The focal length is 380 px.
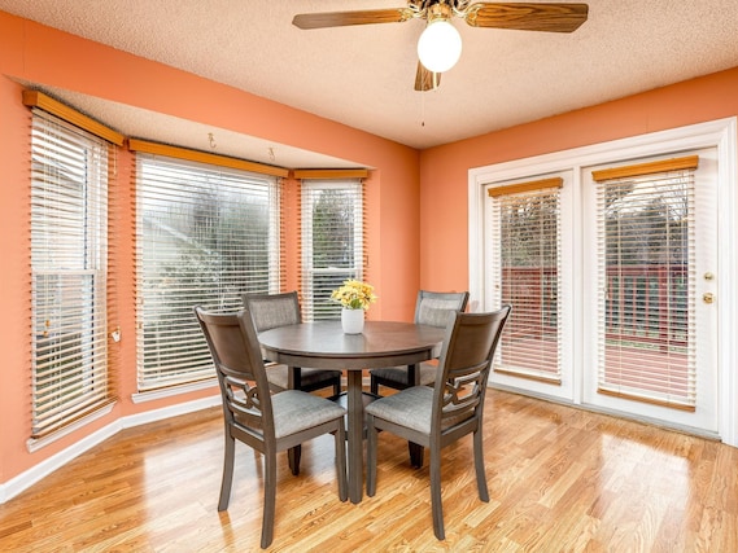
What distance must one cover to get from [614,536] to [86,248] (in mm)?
3427

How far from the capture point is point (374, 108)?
10.3ft

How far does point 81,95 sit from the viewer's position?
88.9 inches

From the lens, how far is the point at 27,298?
217 cm

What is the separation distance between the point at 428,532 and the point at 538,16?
2244 mm

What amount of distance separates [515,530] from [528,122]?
10.4ft

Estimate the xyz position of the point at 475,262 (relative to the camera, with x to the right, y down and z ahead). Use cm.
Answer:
(107, -15, 377)

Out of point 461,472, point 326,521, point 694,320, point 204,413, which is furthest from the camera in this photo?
point 204,413

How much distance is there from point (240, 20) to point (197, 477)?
8.28 ft

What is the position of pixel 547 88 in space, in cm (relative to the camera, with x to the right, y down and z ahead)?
(132, -138, 274)

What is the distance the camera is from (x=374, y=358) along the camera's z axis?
1.83 metres

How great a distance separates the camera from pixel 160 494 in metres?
2.03

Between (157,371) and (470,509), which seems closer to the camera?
(470,509)

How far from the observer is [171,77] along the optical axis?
256 centimetres

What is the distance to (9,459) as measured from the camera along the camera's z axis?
2.05 meters

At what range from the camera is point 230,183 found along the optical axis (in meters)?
3.43

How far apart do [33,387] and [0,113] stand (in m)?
1.47

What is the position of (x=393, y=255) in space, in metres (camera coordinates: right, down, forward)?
(0.26, -0.22, 3.96)

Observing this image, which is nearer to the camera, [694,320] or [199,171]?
[694,320]

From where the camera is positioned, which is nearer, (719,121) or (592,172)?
(719,121)

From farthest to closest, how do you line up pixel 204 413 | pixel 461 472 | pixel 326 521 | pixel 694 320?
pixel 204 413
pixel 694 320
pixel 461 472
pixel 326 521

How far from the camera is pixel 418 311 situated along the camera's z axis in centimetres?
309

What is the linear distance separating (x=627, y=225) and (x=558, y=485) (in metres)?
2.03
